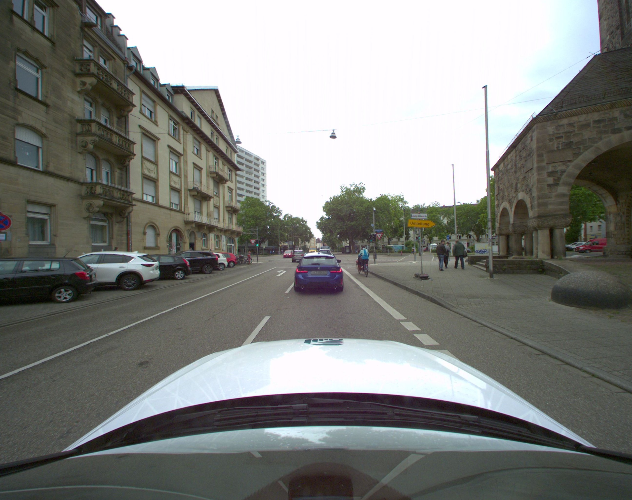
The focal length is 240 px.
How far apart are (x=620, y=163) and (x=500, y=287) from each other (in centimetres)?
1106

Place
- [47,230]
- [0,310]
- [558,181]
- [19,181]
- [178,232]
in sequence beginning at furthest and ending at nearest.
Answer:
[178,232], [47,230], [19,181], [558,181], [0,310]

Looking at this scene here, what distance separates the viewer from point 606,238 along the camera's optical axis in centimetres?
1420

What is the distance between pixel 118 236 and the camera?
16736 mm

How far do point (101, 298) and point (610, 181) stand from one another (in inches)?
992

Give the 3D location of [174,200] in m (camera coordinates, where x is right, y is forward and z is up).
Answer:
(-14.63, 23.64, 4.79)

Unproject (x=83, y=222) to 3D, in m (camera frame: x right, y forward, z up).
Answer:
(-14.34, 14.31, 1.56)

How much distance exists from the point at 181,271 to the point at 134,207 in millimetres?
8659

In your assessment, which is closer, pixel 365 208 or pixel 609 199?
pixel 609 199

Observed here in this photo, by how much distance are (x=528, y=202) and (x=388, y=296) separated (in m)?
9.13

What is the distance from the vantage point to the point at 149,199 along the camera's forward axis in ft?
66.8

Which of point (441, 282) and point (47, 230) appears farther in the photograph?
point (47, 230)

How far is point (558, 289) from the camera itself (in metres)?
5.67

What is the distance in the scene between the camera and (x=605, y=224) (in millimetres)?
14265

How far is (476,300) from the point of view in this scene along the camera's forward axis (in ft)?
21.0

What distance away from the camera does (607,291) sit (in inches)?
199

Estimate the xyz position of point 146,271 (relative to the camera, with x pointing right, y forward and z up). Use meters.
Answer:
(-7.78, 10.60, -1.00)

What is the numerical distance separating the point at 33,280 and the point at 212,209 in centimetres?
2548

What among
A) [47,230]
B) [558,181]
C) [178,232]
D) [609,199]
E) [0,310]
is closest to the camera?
[0,310]

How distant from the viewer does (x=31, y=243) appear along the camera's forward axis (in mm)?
11817

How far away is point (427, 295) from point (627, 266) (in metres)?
8.08

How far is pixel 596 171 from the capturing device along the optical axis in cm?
1298

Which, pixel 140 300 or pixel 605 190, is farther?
pixel 605 190
